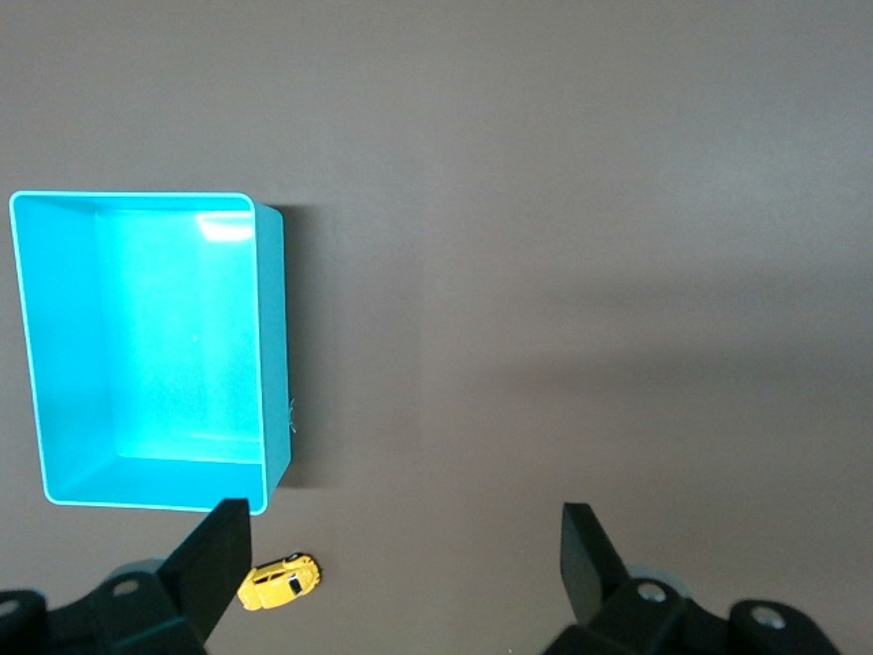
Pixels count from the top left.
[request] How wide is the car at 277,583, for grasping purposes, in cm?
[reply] The real width of the car at 277,583 is roughly 5.0 centimetres.
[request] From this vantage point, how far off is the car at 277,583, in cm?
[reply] Looking through the camera, the car at 277,583 is about 63.1 centimetres away.
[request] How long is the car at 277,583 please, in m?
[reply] The span of the car at 277,583 along its longest direction is 0.107 metres.
